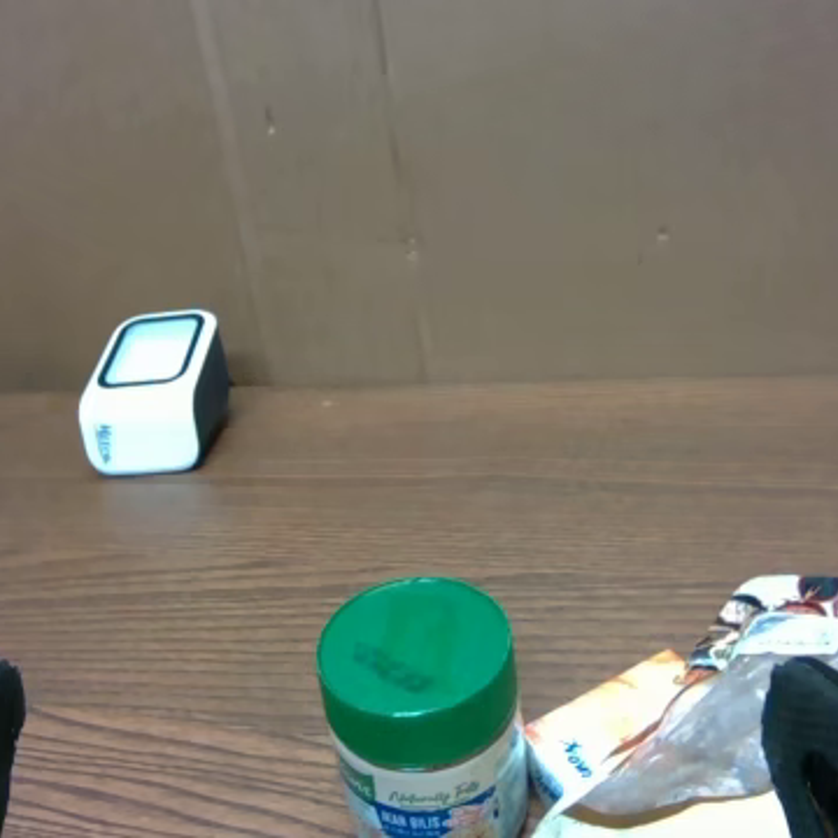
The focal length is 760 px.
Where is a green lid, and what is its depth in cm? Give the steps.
Pixel: (417, 666)
Edge pixels: (321, 687), (512, 660)
Size in pixels = √((512 - 321)² + (687 - 660)²) = 193 px
Actual size ≈ 6.1 cm
Distance from the camera = focal length · actual size / size in pixels = 760 · 6.1 / 193 = 24.0 cm
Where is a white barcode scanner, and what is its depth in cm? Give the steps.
Pixel: (152, 406)
Edge pixels: (83, 397), (229, 388)
Size in pixels = √((229 - 83)² + (397 - 388)²) = 146 px
Actual size ≈ 11.1 cm
Distance from the camera = focal length · actual size / size in pixels = 760 · 11.1 / 146 = 57.8 cm
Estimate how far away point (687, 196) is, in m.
0.548
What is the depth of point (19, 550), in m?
0.495
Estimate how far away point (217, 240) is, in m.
0.657
